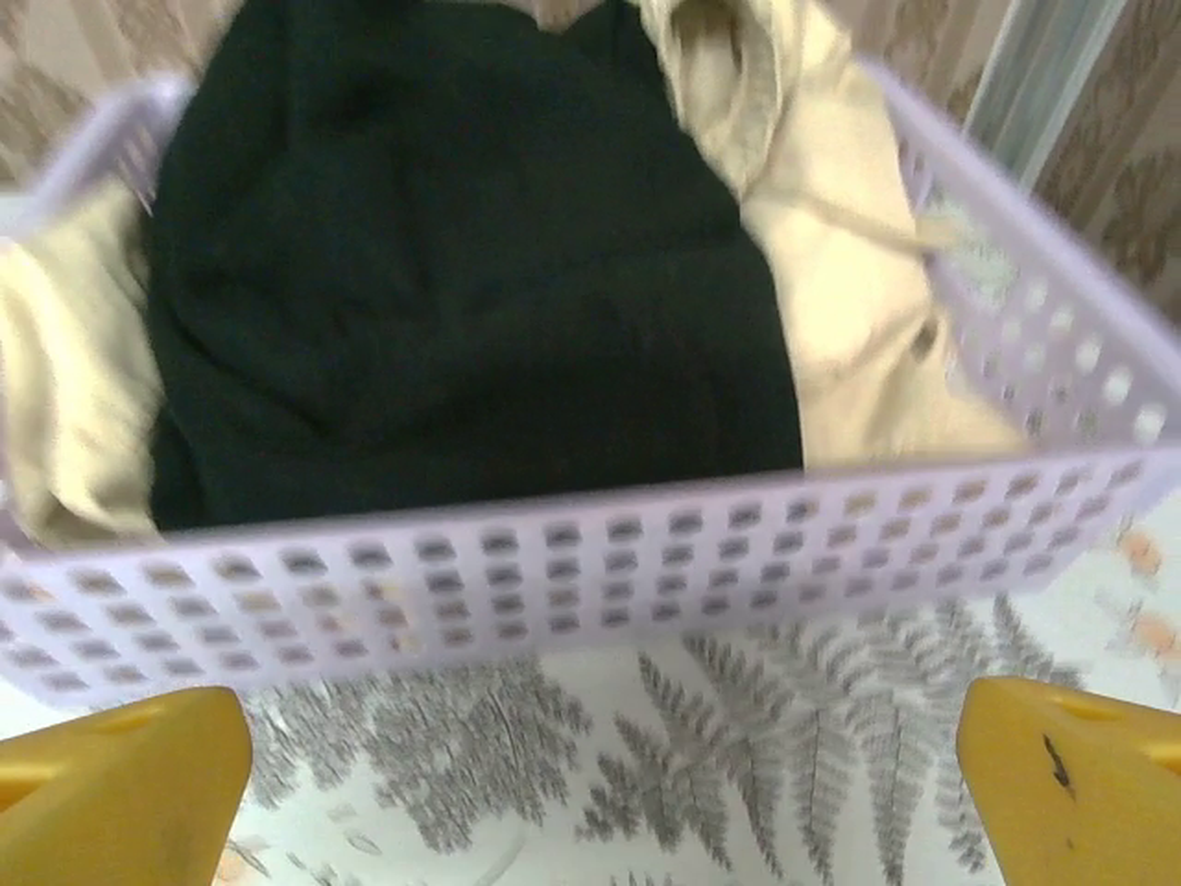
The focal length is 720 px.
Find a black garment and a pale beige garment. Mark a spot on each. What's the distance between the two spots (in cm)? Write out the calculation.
Black garment: pixel (456, 272), depth ~ 20.4 cm
Pale beige garment: pixel (83, 395), depth ~ 18.5 cm
Gap in the image plane ~ 10.0 cm
Depth gap = 20.4 - 18.5 = 1.9 cm
Distance = sqrt(gap in the image plane**2 + depth gap**2) = sqrt(10.0**2 + 1.9**2) = 10.2 cm
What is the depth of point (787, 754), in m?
0.20
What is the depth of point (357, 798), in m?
0.19
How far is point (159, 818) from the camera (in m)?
0.08
